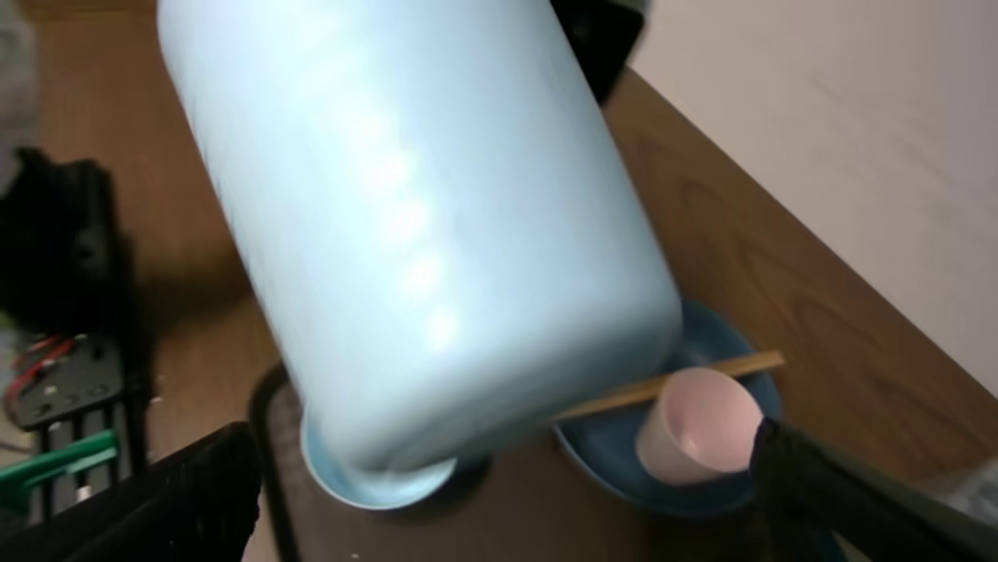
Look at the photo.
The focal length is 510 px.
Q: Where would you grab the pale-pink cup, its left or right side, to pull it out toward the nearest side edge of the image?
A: right
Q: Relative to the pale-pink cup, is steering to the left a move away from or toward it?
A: away from
